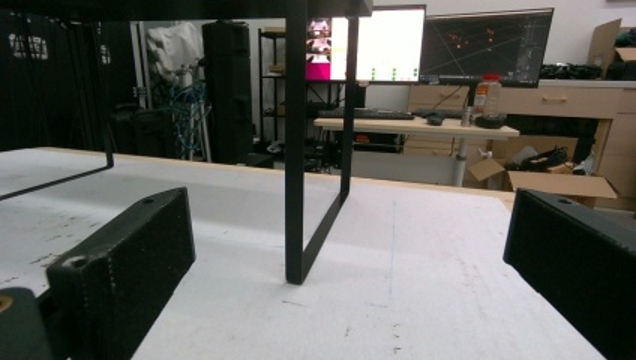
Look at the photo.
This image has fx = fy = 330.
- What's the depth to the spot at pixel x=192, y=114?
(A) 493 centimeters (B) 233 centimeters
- B
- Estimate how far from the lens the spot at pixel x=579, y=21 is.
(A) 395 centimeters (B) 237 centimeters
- B
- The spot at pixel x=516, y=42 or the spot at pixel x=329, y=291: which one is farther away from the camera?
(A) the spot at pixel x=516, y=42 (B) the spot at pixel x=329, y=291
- A
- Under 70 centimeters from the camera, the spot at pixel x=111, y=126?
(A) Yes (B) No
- B
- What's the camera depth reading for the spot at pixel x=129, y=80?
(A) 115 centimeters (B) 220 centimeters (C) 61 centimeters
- B
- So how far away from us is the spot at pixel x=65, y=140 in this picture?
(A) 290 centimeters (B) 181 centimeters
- B
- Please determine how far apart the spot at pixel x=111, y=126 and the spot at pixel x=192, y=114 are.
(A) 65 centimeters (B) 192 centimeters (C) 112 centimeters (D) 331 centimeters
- A
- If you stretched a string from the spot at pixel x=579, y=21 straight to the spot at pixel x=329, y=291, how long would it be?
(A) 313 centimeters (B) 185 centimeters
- A
